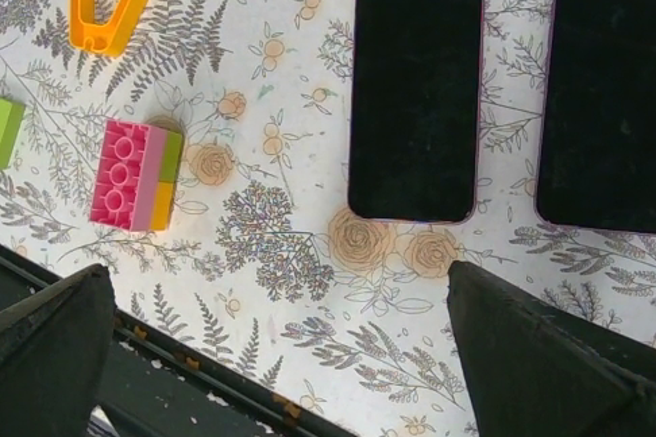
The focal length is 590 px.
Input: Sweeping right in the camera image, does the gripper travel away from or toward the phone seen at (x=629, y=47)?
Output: Toward.
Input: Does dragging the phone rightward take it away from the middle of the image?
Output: Yes.
